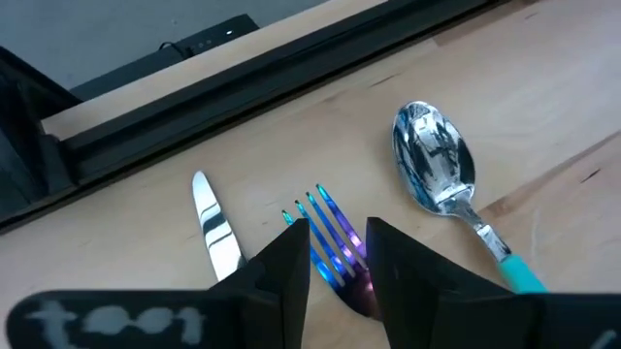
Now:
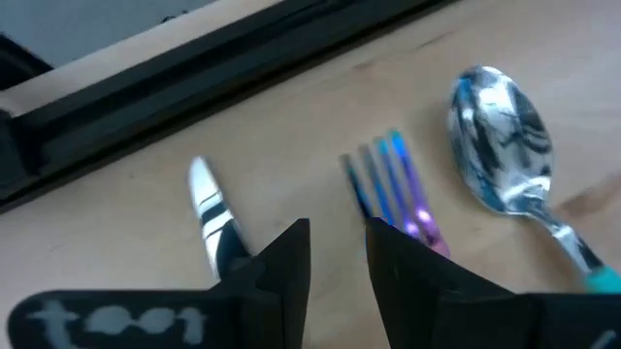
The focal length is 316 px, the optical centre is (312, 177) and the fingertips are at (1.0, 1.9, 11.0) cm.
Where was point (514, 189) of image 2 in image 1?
[445, 194]
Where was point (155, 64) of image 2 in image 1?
[174, 98]
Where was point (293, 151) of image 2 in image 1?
[276, 166]
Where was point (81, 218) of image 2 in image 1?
[104, 221]
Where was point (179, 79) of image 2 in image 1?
[190, 110]
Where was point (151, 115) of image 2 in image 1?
[166, 138]
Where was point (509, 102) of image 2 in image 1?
[435, 125]
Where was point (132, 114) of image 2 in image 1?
[151, 138]
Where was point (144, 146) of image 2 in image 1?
[156, 163]
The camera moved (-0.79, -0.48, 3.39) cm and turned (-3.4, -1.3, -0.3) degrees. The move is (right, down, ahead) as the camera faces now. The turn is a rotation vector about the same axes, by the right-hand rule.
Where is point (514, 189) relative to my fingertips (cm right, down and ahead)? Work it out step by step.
Same point in image 1: (445, 194)
Lens distortion: small
Without the rotation = (445, 194) rotated by (3.4, 1.3, 0.3) degrees = (453, 176)
Parallax in x = 453 - 514 = -61 px
Pixels from centre = 453 - 312 = 141 px
Depth = (focal length · move right - pixels from centre · move ahead) / parallax = (316 · (-0.79) - 141 · 3.39) / (-61) = (-249.64 - 477.99) / (-61) = -727.63 / (-61) = 11.9 cm
Right of the camera = (x - centre x) · depth / focal length = (514 - 312) · 11.9 / 316 = 7.6 cm
Down from the camera = (y - centre y) · depth / focal length = (189 - 177) · 11.9 / 316 = 0.5 cm
Offset = (right, down, depth) - fingertips = (7.6, 0.5, 11.9) - (1.0, 1.9, 11.0) = (6.6, -1.4, 0.9) cm
Between the fingers? no
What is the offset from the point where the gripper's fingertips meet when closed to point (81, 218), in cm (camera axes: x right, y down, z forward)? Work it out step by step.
Same point in image 1: (104, 221)
Lens distortion: small
Without the rotation = (104, 221) rotated by (3.4, 1.3, 0.3) degrees = (115, 200)
Parallax in x = 115 - 81 = 34 px
Pixels from centre = 115 - 312 = -197 px
Depth = (focal length · move right - pixels from centre · move ahead) / parallax = (316 · (-0.79) - (-197) · 3.39) / 34 = (-249.64 - (-667.83)) / 34 = 418.19 / 34 = 12.3 cm
Right of the camera ≈ -9.2 cm
Down from the camera ≈ 1.6 cm
Offset = (right, down, depth) - fingertips = (-9.2, 1.6, 12.3) - (1.0, 1.9, 11.0) = (-10.2, -0.3, 1.3) cm
Between the fingers? no
